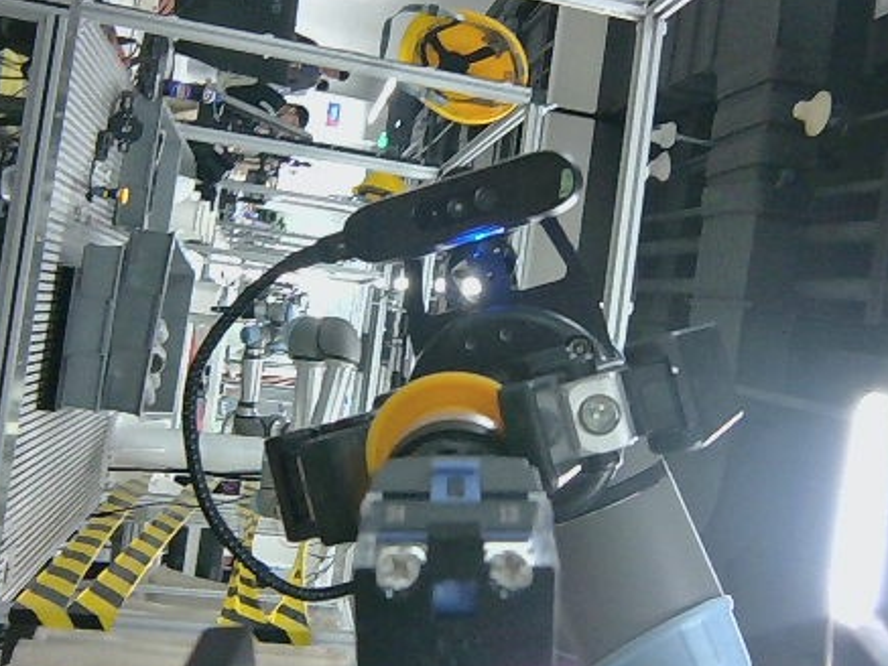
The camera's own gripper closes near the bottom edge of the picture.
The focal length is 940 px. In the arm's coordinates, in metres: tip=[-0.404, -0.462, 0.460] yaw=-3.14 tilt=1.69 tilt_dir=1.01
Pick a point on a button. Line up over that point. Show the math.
Button: at (448, 502)
Spot straight below the gripper: left of the image
Gap right in the image ~ -0.043 m, after correcting for the viewing angle (in raw pixels, the point is right of the landing spot)
Gap up in the image ~ -0.062 m
Image right, in the arm's axes = (cos(yaw), sin(yaw)) = (cos(-3.14), sin(-3.14)) = (-1.000, -0.002)
Image up, in the arm's axes = (-sin(yaw), cos(yaw)) = (0.002, -1.000)
Move = gap right * image right + gap up * image up = -0.043 * (-1.000, -0.002) + (-0.062) * (0.002, -1.000) = (0.043, 0.062) m
New position = tip + move = (-0.404, -0.462) + (0.043, 0.062) = (-0.361, -0.400) m
Length of the move = sqrt(0.043**2 + 0.062**2) = 0.075 m
Lined up to begin with (within 0.02 m)? 0.075 >= 0.02, so no
